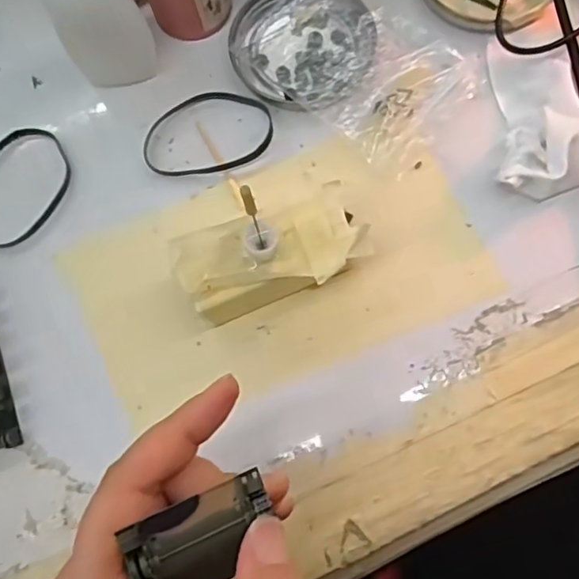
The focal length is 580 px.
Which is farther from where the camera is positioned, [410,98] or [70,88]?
[70,88]

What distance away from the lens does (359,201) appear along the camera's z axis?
0.973 ft

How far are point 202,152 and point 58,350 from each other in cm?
12.5

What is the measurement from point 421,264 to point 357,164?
0.063m

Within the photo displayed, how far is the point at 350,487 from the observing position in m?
0.263

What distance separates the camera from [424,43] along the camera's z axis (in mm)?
304

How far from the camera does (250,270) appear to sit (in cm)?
26.1

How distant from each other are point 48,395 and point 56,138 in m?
0.138

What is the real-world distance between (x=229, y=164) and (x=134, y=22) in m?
0.085

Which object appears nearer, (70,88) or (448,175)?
(448,175)

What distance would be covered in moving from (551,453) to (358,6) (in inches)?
10.03

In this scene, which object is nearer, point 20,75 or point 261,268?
point 261,268

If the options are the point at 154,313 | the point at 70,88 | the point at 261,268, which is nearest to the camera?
the point at 261,268

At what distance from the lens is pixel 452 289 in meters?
0.281

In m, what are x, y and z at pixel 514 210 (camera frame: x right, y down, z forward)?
(0.116, -0.040, 0.288)

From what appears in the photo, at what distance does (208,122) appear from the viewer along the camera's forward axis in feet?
1.043

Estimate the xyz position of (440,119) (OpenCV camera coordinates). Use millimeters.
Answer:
(80, -90, 299)

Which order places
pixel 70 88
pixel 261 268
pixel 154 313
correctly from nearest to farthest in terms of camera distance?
pixel 261 268 < pixel 154 313 < pixel 70 88

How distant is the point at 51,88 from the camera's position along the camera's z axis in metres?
0.334

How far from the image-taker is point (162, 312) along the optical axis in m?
0.292

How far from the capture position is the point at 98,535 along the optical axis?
16.8 cm

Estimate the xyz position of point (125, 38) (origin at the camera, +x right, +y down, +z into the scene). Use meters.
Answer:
(-0.082, -0.127, 0.298)

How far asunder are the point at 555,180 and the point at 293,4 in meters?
0.174
